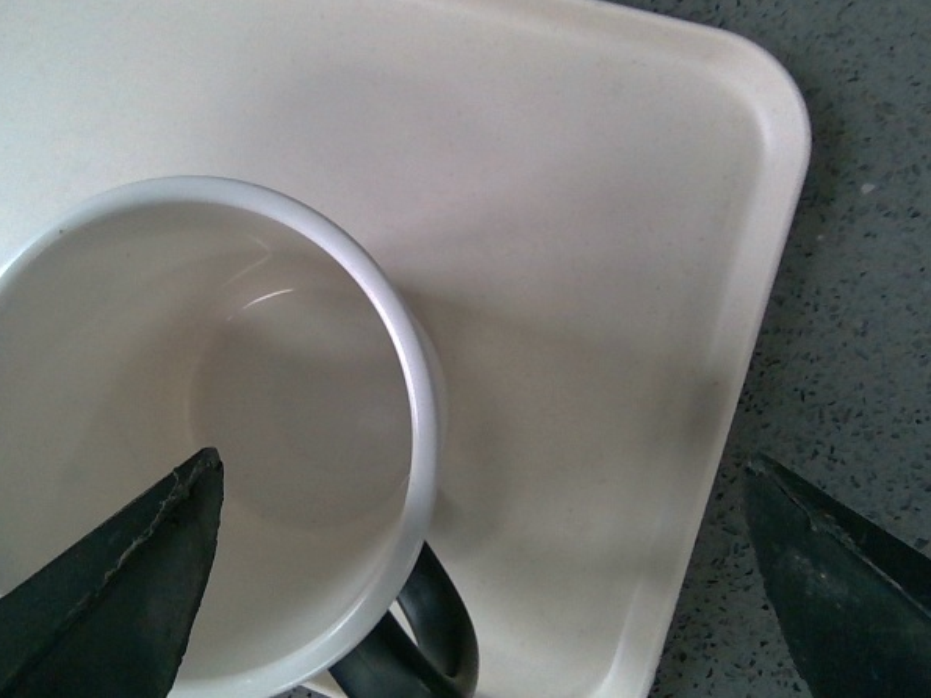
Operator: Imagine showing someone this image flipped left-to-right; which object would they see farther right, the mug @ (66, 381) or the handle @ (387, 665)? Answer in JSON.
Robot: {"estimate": "the mug"}
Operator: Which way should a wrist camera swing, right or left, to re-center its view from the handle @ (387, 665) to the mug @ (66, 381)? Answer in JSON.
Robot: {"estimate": "left"}
